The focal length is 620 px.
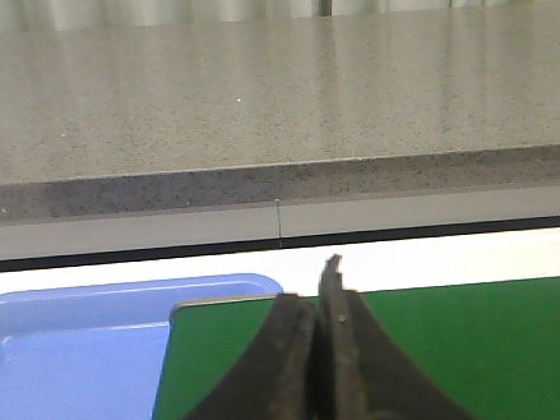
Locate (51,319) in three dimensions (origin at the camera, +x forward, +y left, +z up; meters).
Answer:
(0.538, 0.189, -0.090)

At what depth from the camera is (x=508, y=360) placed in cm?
37.5

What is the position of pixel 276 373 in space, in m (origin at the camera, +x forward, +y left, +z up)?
(0.086, 0.000, -0.022)

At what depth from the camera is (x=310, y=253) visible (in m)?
0.62

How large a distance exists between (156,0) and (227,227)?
0.66m

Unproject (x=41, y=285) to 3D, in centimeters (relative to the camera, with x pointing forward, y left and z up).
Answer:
(60.5, 22.2, -7.0)

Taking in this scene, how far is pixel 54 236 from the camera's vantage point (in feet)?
2.04

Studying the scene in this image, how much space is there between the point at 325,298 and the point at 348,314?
0.01 m

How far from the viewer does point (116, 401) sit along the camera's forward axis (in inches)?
18.37

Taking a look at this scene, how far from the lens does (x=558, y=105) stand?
0.66m

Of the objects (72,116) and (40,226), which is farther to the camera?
(72,116)

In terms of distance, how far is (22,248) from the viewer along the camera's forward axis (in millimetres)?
628

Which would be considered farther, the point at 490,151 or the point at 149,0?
the point at 149,0

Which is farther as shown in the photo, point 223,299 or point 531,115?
point 531,115

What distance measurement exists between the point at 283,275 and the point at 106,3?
783 mm

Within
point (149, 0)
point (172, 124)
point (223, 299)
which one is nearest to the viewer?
point (223, 299)

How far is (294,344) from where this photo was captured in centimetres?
9.5

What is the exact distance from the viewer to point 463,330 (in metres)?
0.40

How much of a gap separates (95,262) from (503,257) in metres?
0.40

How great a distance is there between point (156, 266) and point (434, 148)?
11.52 inches

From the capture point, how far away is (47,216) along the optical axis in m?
0.61

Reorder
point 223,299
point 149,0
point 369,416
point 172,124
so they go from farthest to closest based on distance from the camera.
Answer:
point 149,0 → point 172,124 → point 223,299 → point 369,416

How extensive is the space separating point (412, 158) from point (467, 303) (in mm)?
195
